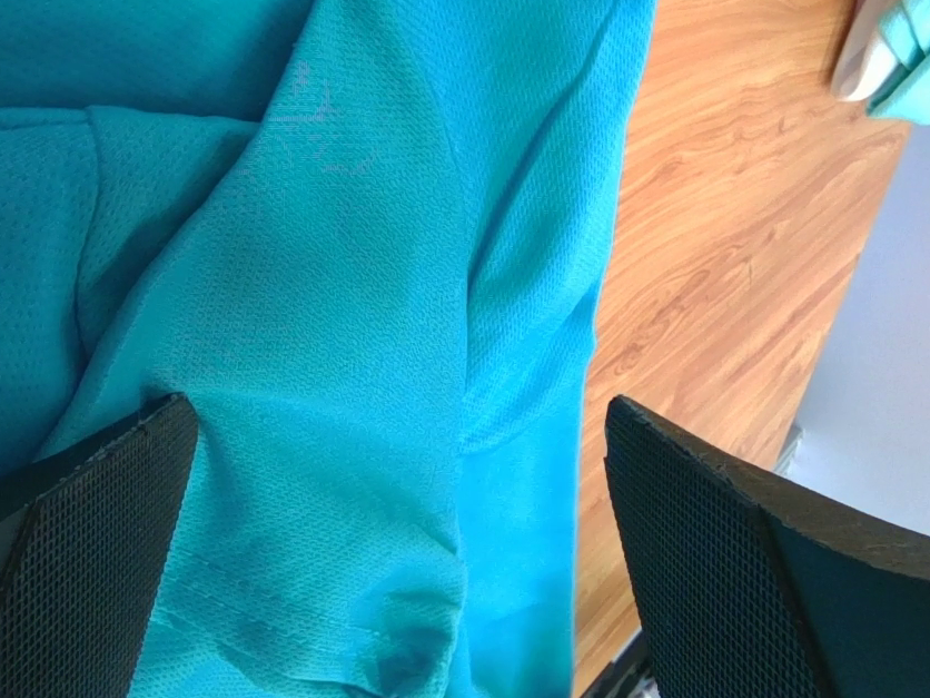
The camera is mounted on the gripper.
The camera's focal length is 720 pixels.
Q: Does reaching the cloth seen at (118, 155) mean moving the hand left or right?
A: left
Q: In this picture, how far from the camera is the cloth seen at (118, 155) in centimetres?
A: 11.7
